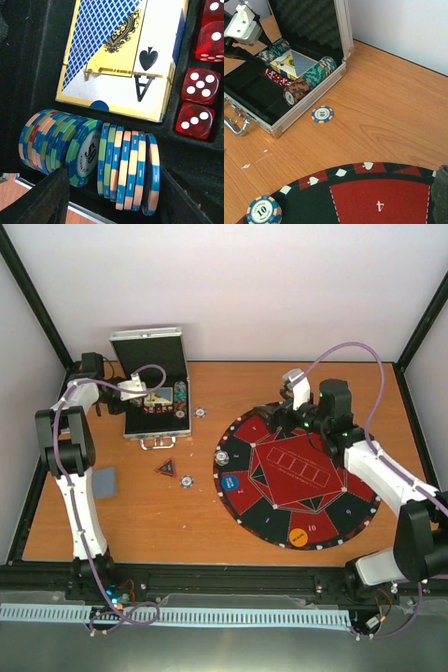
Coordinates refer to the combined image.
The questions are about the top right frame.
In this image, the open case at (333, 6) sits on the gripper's right.
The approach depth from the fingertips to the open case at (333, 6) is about 35.5cm.
